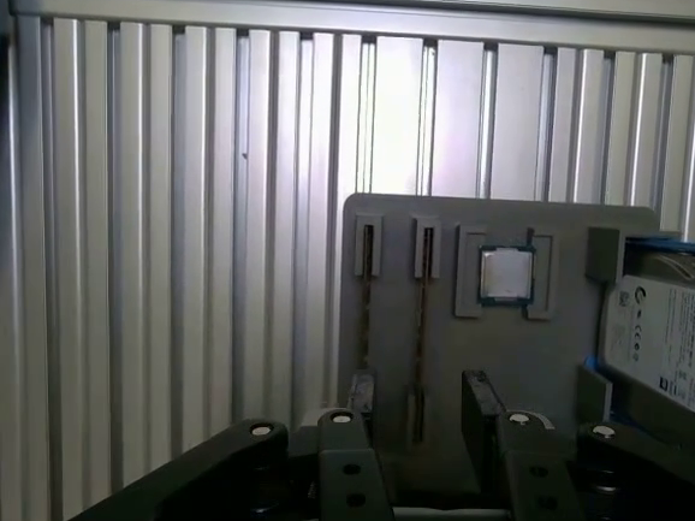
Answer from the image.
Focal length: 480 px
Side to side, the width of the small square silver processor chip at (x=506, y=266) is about 3 cm.
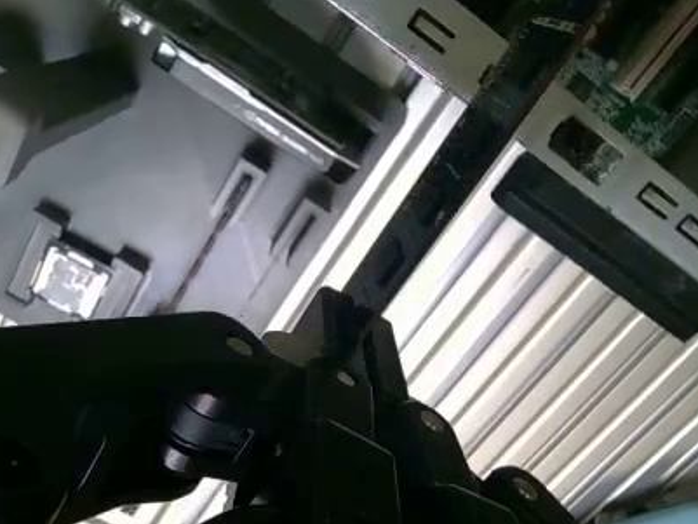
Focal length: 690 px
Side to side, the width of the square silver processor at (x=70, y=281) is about 4 cm.
